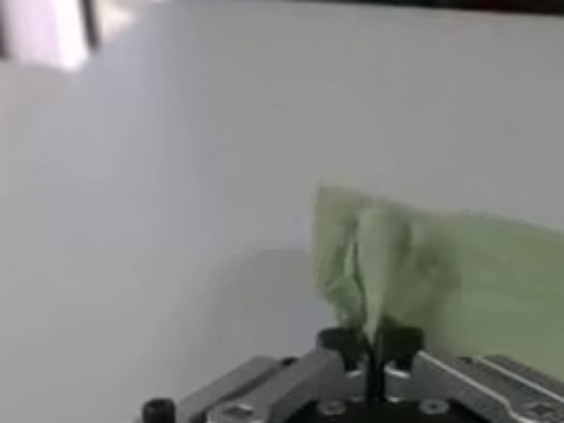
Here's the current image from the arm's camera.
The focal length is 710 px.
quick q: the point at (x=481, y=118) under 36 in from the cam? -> yep
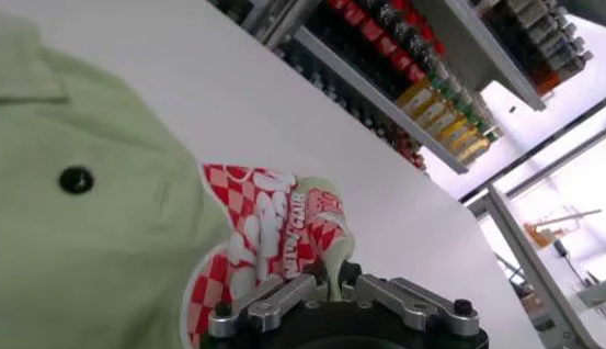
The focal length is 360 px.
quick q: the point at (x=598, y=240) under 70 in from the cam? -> nope
